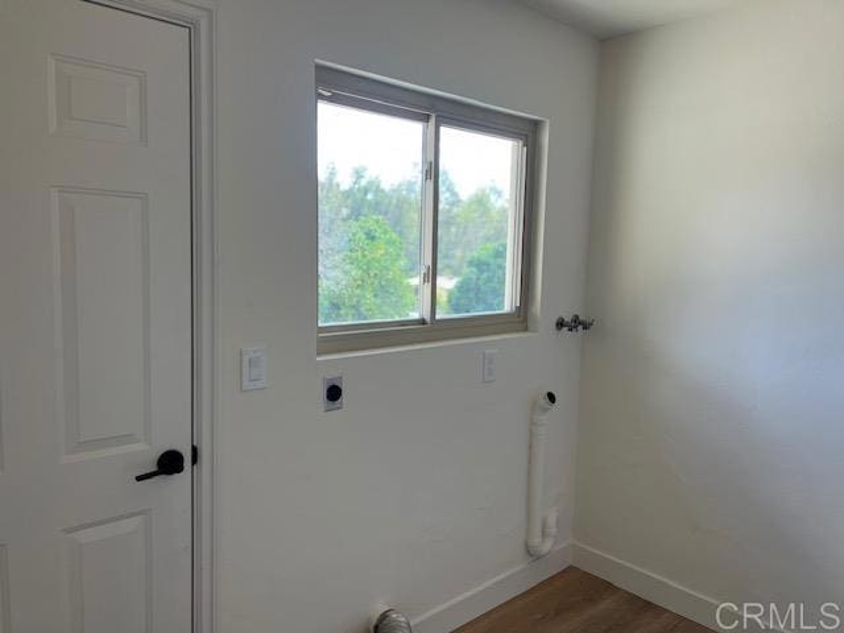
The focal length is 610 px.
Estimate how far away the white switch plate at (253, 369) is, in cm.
173.8
